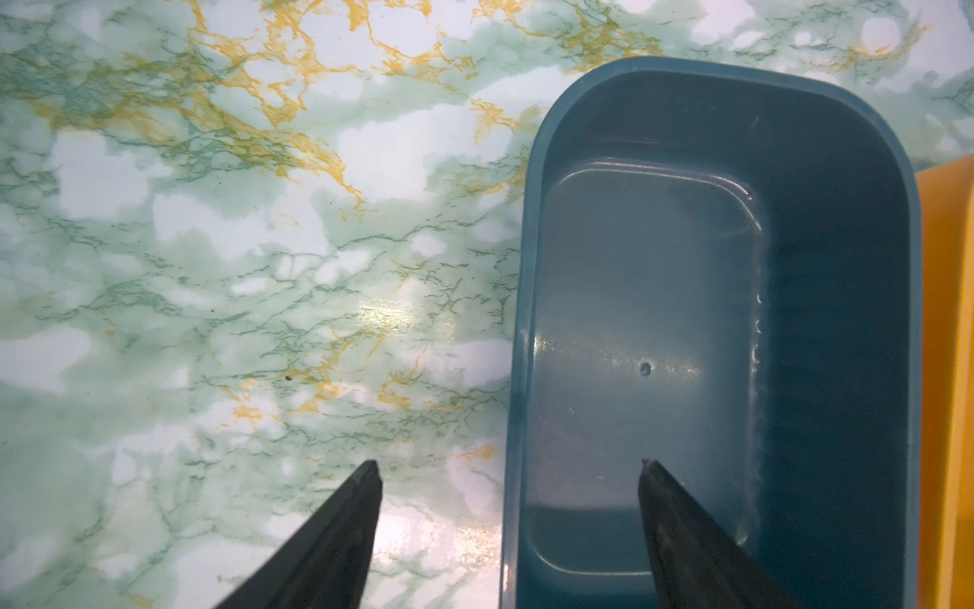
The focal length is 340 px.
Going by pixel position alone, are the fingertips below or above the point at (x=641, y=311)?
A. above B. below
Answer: B.
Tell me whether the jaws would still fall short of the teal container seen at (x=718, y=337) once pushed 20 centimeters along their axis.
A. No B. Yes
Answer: A.
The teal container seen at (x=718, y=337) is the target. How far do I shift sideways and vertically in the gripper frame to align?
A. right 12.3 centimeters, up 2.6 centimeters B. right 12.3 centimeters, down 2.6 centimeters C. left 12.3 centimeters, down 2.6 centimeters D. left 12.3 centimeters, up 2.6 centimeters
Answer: B.
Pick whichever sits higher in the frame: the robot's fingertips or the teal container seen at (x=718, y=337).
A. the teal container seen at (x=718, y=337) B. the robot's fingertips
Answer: A.
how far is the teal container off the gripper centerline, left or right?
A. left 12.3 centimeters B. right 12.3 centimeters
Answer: B.
